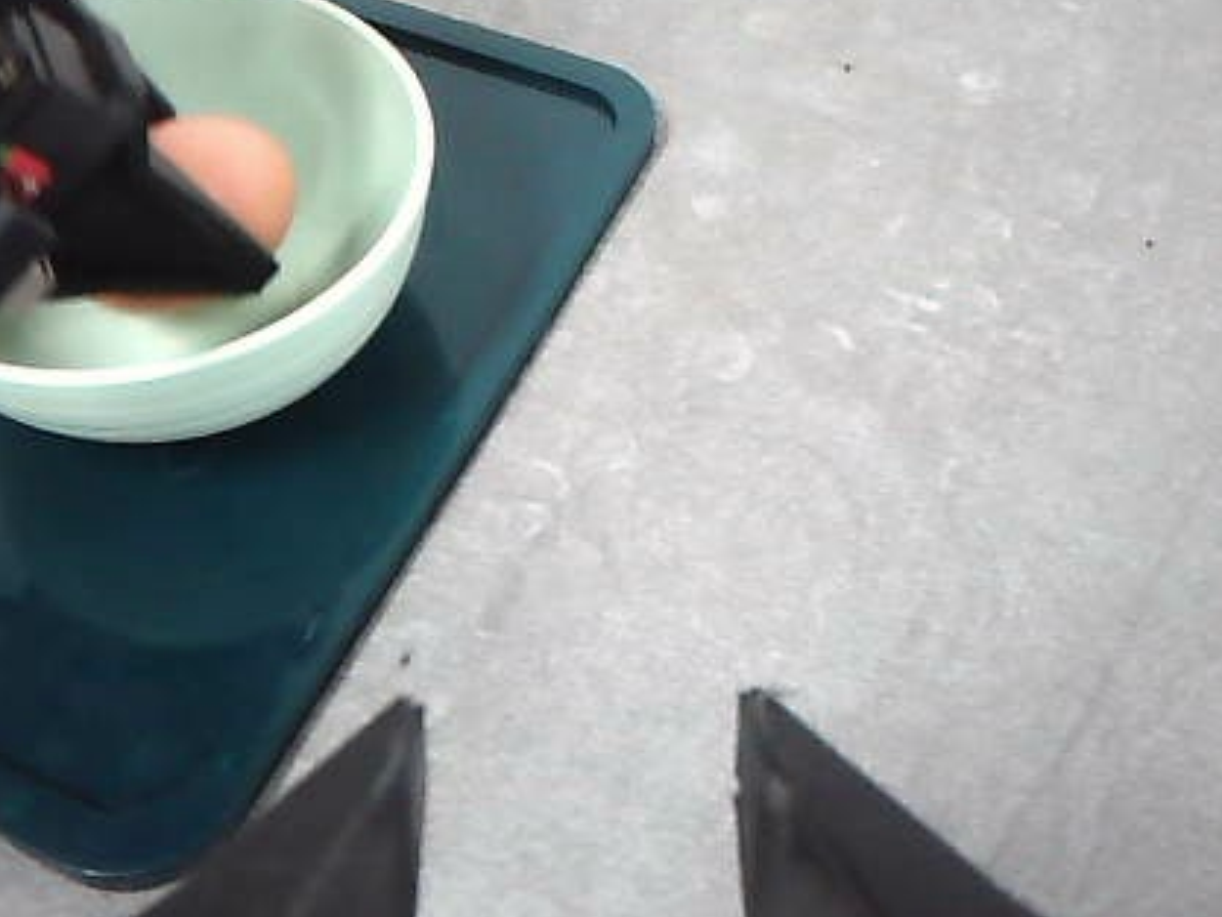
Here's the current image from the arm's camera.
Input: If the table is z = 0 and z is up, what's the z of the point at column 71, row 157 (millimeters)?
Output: ~94 mm
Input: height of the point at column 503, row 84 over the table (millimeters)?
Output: ~0 mm
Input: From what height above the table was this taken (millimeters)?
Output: ~274 mm
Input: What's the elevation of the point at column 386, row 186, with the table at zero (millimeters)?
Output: ~44 mm
